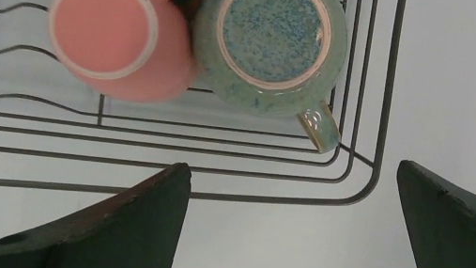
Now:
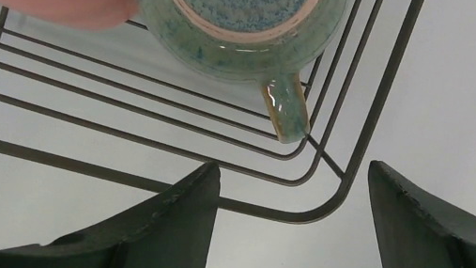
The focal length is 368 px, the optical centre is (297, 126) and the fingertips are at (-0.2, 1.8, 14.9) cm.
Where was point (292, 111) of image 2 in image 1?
[326, 127]
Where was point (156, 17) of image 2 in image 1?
[222, 84]
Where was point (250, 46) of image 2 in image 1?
[289, 89]
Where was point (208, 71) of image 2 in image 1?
[263, 113]
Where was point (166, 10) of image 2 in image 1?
[230, 79]
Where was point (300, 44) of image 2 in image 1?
[323, 80]
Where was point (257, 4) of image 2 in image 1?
[288, 60]
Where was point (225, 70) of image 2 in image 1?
[275, 109]
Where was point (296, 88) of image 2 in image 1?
[325, 110]
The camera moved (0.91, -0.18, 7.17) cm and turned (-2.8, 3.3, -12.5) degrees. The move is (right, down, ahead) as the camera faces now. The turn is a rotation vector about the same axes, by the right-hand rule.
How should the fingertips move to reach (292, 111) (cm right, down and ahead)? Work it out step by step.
Same point in image 1: (326, 127)
Lens distortion: small
Corrected for the turn = (326, 127) rotated by (2.8, -3.3, 12.5) degrees = (306, 113)
Disparity in x = 306 - 292 = 14 px
Pixels from centre = 306 - 297 = 9 px
Depth = (focal length × move right - pixels from centre × move ahead) / disparity = (368 × 0.91 - 9 × 7.17) / 14 = (334.88 - 64.53) / 14 = 270.35 / 14 = 19.3 cm
Right of the camera = (x - centre x) × depth / focal length = (292 - 297) × 19.3 / 368 = -0.3 cm
Down from the camera = (y - centre y) × depth / focal length = (111 - 126) × 19.3 / 368 = -0.8 cm
From the fingertips = (right, down, depth) - fingertips = (-0.3, -0.8, 19.3) - (-0.2, 1.8, 14.9) = (-0.1, -2.6, 4.4) cm
Would closing now pinch that exact spot? no
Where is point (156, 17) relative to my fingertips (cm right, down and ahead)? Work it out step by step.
Same point in image 1: (222, 84)
Lens distortion: small
Corrected for the turn = (222, 84) rotated by (2.8, -3.3, 12.5) degrees = (212, 47)
Disparity in x = 212 - 156 = 56 px
Pixels from centre = 212 - 297 = -85 px
Depth = (focal length × move right - pixels from centre × move ahead) / disparity = (368 × 0.91 - (-85) × 7.17) / 56 = (334.88 - (-609.45)) / 56 = 944.33 / 56 = 16.9 cm
Right of the camera = (x - centre x) × depth / focal length = (156 - 297) × 16.9 / 368 = -6.5 cm
Down from the camera = (y - centre y) × depth / focal length = (17 - 126) × 16.9 / 368 = -5.0 cm
From the fingertips = (right, down, depth) - fingertips = (-6.5, -5.0, 16.9) - (-0.2, 1.8, 14.9) = (-6.3, -6.8, 2.0) cm
Would closing now pinch that exact spot? no
